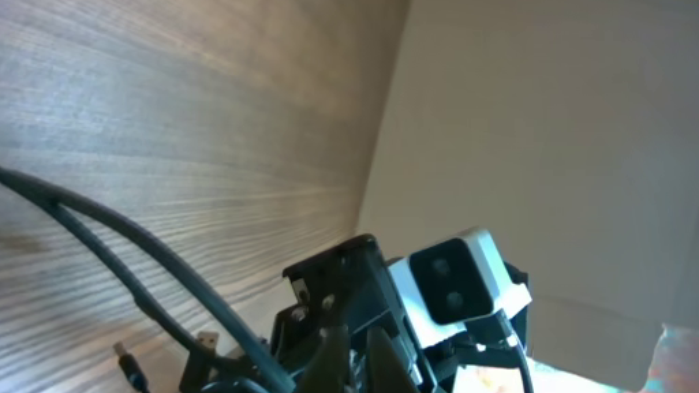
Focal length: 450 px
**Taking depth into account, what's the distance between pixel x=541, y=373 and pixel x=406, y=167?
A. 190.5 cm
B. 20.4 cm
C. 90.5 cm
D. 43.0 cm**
A. 190.5 cm

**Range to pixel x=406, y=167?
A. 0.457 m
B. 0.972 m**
B. 0.972 m

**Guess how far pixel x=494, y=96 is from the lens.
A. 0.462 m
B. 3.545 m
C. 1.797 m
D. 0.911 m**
D. 0.911 m

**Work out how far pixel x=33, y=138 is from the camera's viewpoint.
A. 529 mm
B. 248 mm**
B. 248 mm

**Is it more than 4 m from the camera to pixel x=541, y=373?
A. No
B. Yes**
A. No

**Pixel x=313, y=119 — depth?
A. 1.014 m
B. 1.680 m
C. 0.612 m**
C. 0.612 m

